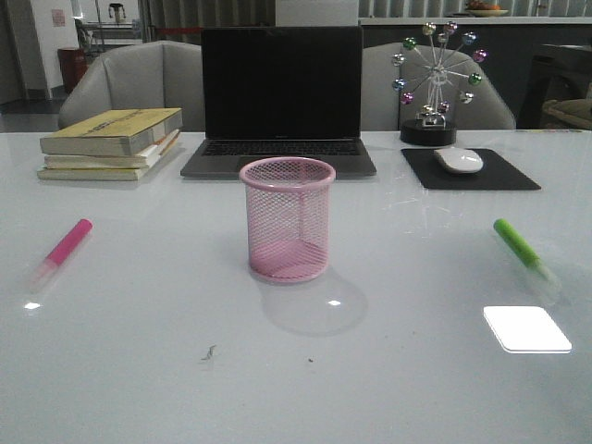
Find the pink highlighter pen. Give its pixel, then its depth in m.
(80, 229), 0.512 m
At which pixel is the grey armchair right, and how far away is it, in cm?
(400, 82), 114.4 cm
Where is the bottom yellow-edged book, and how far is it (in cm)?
(66, 173), 69.6 cm
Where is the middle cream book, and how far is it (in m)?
(143, 159), 0.696 m
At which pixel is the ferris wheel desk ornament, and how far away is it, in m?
(430, 128), 0.876 m
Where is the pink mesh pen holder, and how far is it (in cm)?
(289, 197), 39.3 cm
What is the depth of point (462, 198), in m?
0.630
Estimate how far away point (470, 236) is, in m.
0.526
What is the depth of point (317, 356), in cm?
34.4
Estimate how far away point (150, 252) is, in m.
0.495
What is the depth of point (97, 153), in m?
0.688
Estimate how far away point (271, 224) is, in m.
0.407
